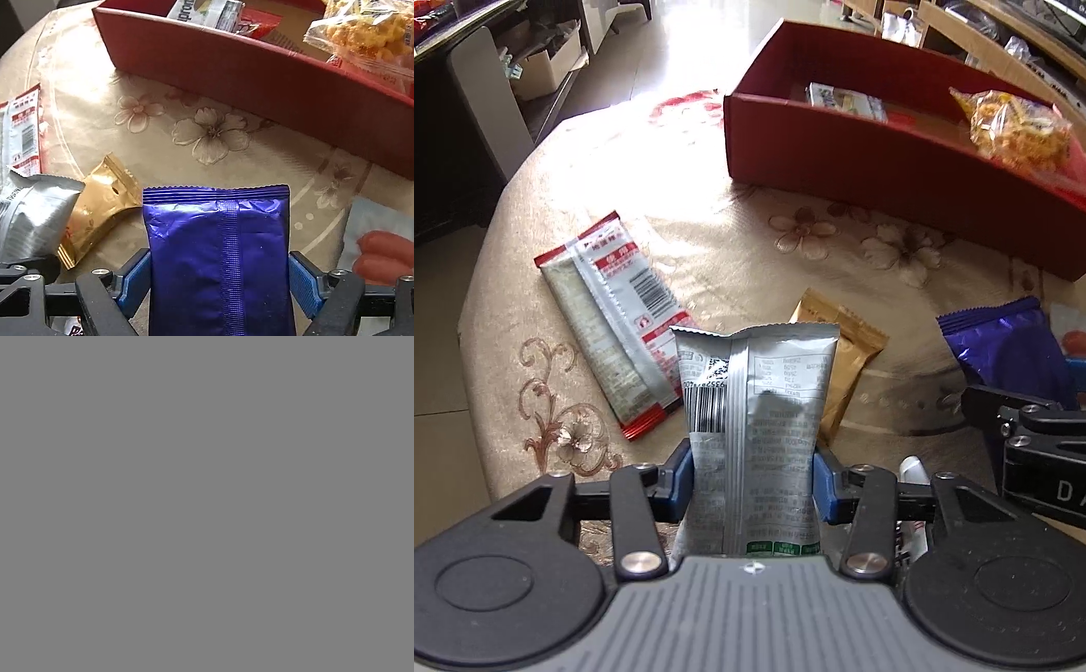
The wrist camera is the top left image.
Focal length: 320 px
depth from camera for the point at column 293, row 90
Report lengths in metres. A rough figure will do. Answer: 0.19m
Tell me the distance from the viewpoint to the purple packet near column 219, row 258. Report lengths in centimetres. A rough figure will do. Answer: 13cm
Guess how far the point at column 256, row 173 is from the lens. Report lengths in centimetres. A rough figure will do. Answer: 21cm
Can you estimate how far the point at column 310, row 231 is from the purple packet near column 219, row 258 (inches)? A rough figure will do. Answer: 3in
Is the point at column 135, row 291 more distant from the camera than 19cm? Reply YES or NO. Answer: NO
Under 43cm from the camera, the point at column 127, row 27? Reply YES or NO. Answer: YES
